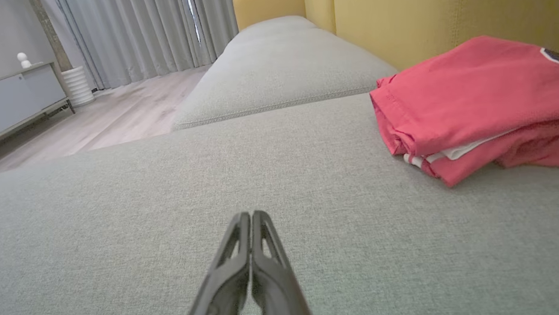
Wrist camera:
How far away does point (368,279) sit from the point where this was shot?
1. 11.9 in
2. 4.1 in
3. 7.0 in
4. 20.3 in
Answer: 3. 7.0 in
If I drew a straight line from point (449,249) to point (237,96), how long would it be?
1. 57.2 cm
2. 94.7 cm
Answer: 1. 57.2 cm
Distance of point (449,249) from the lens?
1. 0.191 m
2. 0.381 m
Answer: 1. 0.191 m
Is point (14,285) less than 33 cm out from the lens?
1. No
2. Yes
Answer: 2. Yes
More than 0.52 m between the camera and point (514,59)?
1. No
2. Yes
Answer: 1. No
